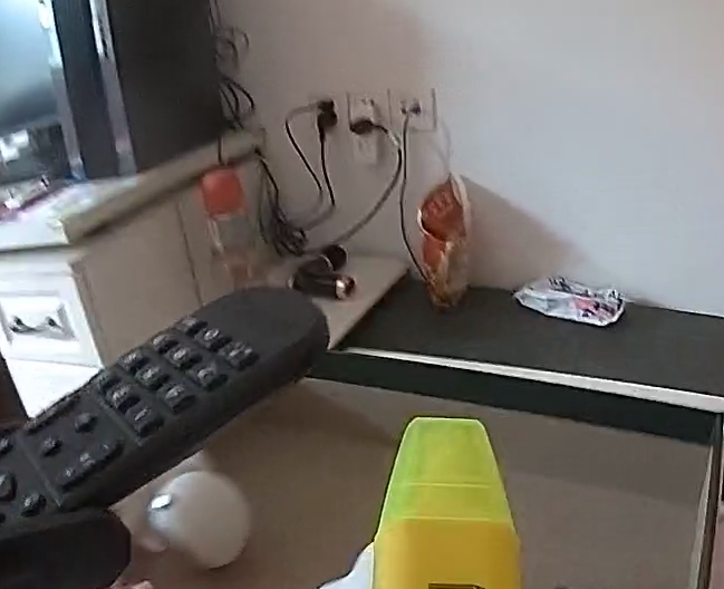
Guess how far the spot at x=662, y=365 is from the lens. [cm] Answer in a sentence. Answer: The distance between the lens and the spot at x=662, y=365 is 99.4 cm.
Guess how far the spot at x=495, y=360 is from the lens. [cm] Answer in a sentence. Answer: The distance between the lens and the spot at x=495, y=360 is 105.6 cm.
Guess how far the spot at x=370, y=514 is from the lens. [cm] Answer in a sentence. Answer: The distance between the lens and the spot at x=370, y=514 is 32.2 cm.
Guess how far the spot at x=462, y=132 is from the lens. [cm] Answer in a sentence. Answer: The distance between the lens and the spot at x=462, y=132 is 123.6 cm.
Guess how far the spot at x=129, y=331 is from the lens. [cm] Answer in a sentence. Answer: The distance between the lens and the spot at x=129, y=331 is 110.4 cm.
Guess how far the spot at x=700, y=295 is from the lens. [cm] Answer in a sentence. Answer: The distance between the lens and the spot at x=700, y=295 is 115.1 cm.
